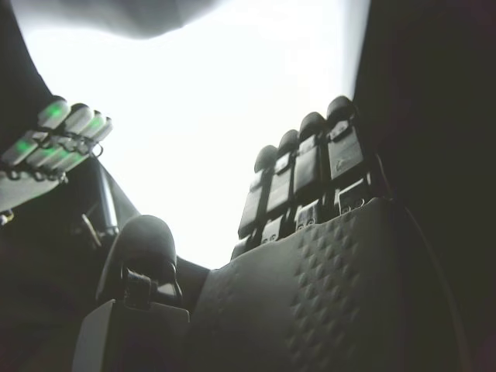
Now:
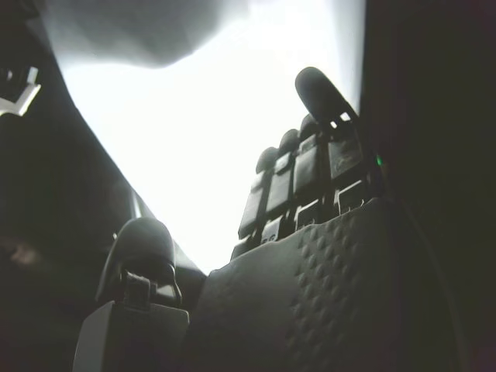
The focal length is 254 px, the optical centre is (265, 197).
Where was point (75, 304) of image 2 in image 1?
[37, 288]
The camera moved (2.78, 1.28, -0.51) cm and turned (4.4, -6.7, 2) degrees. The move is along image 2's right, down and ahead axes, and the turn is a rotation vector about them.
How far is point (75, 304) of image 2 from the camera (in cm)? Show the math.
Same point in image 1: (37, 288)
Lens distortion: small
With the camera's turn undone = (37, 288) rotated by (-4.4, 6.7, -2) degrees = (83, 308)
Parallax in x = 83 − 75 = 8 px, too small to triangulate
Depth ≈ 84.8 cm
